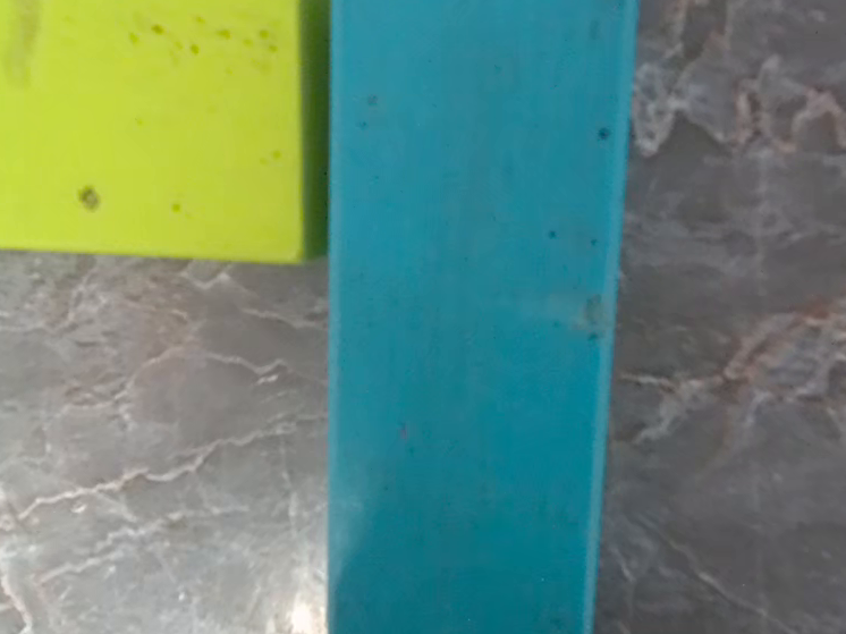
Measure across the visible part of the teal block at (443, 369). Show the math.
True size: about 2.9 cm
Edge pixels: (329, 363), (609, 380)
Apparent size = sqrt((609 - 329)^2 + (380 - 363)^2) = 281 px
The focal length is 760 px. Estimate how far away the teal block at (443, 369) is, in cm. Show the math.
Distance from the camera = focal length * true size / apparent size = 760 * 2.9 / 281 = 7.8 cm
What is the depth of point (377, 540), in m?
0.08
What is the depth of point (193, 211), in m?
0.08
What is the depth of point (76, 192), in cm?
8.5
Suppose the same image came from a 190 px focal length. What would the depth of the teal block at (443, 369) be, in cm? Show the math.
Distance from the camera = focal length * true size / apparent size = 190 * 2.9 / 281 = 2.0 cm
